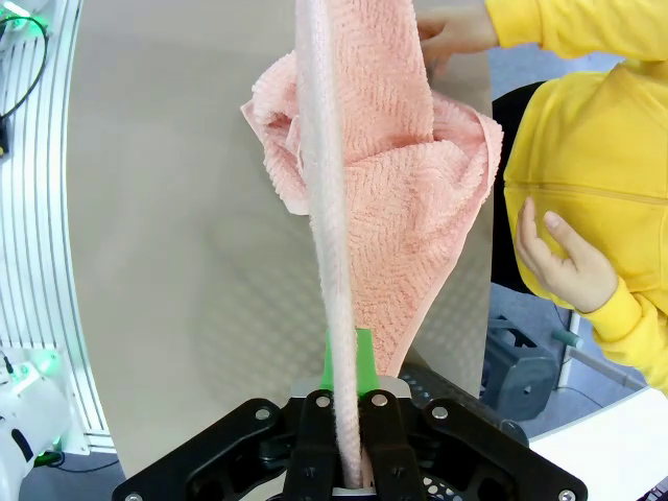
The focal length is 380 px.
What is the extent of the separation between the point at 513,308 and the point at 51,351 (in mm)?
1735

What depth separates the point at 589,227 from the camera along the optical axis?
0.393 metres

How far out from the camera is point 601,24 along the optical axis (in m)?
0.277

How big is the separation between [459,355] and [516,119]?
38.9 centimetres

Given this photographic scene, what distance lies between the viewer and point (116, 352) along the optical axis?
0.451 meters

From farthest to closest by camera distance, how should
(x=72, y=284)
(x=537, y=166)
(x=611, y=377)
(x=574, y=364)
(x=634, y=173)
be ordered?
(x=574, y=364), (x=611, y=377), (x=72, y=284), (x=537, y=166), (x=634, y=173)

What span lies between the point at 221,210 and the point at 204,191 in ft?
0.107

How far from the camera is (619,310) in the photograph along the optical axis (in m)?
0.333

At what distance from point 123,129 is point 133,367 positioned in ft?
1.049

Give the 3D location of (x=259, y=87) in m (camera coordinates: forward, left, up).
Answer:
(0.395, 0.086, 0.195)

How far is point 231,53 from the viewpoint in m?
0.422

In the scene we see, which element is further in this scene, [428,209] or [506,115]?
[506,115]

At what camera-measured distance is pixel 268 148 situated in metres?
0.421

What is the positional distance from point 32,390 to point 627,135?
985 millimetres

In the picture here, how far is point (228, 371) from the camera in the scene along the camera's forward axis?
48.5 centimetres

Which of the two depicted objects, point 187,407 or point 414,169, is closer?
point 414,169

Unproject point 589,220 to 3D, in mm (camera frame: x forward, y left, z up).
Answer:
(391, -313, 46)

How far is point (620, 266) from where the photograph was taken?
36.2 cm

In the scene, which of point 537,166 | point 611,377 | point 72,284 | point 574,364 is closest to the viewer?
point 537,166

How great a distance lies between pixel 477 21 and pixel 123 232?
491mm

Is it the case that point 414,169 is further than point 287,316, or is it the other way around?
point 287,316

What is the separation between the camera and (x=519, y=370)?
46.24 inches

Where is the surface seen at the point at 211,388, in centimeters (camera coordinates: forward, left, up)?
(48.4, 17.2, -18.1)
